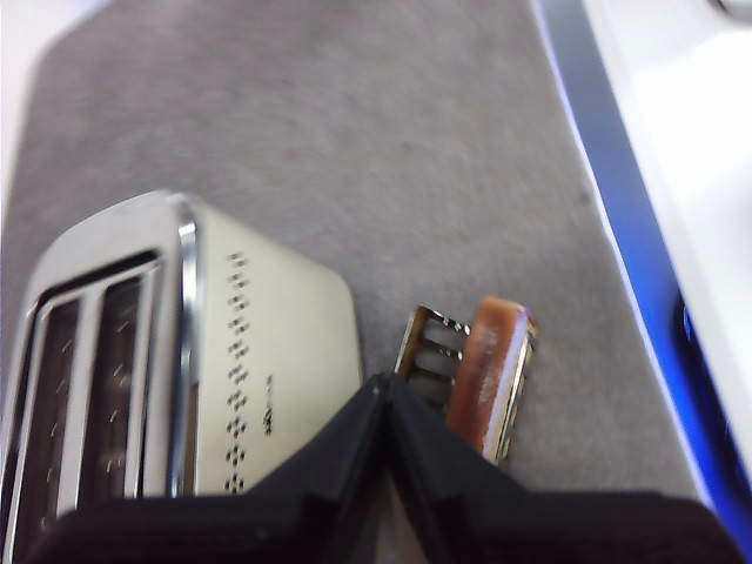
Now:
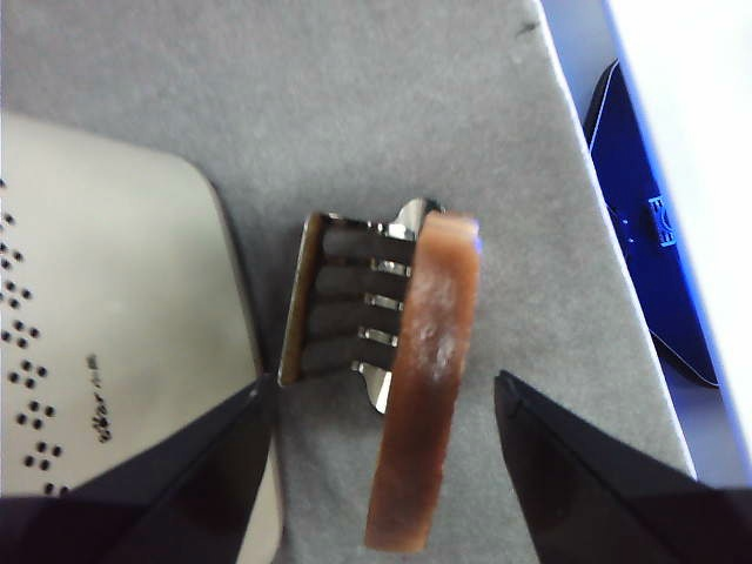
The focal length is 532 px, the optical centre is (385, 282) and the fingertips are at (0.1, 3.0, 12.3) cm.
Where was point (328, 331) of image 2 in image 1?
[421, 397]
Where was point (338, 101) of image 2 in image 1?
[446, 240]
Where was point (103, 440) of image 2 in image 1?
[267, 432]
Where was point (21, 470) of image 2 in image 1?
[225, 433]
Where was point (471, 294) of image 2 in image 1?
[511, 335]
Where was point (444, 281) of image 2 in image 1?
[494, 327]
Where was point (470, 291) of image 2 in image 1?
[510, 334]
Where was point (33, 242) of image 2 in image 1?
[255, 298]
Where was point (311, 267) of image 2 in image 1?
[414, 347]
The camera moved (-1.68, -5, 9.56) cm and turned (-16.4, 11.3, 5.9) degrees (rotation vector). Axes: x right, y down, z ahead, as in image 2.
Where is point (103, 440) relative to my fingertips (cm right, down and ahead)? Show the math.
Match in image 1: (267, 432)
Lens distortion: small
Corrected for the turn = (267, 432) rotated by (16.4, -11.3, -5.9) degrees = (167, 297)
Disparity in y = 297 - 440 = -143 px
Pixels from centre = 297 - 282 = 15 px
Depth = (focal length * move down - pixels from centre * move ahead) / disparity = (532 * (-5) - 15 * 9.56) / (-143) = (-2660 - 143.4) / (-143) = -2803.4 / (-143) = 19.6 cm
Right of the camera ~ -10.3 cm
Down from the camera ~ 5.7 cm
From the fingertips = (right, down, depth) - fingertips = (-10.3, 5.7, 19.6) - (0.1, 3.0, 12.3) = (-10.4, 2.7, 7.3) cm
Would closing now pinch that exact spot? no
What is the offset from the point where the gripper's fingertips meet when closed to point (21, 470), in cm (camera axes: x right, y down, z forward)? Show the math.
Match in image 1: (225, 433)
Lens distortion: small
Corrected for the turn = (225, 433) rotated by (16.4, -11.3, -5.9) degrees = (121, 304)
Disparity in y = 304 - 470 = -166 px
Pixels from centre = 304 - 282 = 22 px
Depth = (focal length * move down - pixels from centre * move ahead) / disparity = (532 * (-5) - 22 * 9.56) / (-166) = (-2660 - 210.32) / (-166) = -2870.32 / (-166) = 17.3 cm
Right of the camera = (x - centre x) * depth / focal length = (21 - 385) * 17.3 / 532 = -11.8 cm
Down from the camera = (y - centre y) * depth / focal length = (470 - 282) * 17.3 / 532 = 6.1 cm
From the fingertips = (right, down, depth) - fingertips = (-11.8, 6.1, 17.3) - (0.1, 3.0, 12.3) = (-11.9, 3.1, 5.0) cm
Would closing now pinch that exact spot? no
